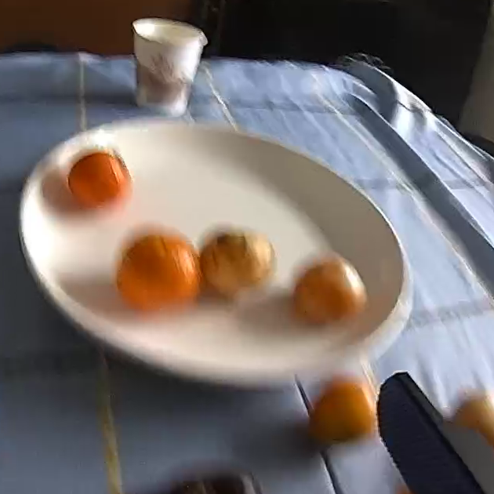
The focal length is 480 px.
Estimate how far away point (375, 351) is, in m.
0.29
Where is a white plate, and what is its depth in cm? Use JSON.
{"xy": [256, 177], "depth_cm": 39.7}
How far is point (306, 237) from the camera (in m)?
0.36
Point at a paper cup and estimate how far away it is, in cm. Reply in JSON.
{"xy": [166, 64], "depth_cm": 45.0}
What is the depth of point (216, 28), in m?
1.22
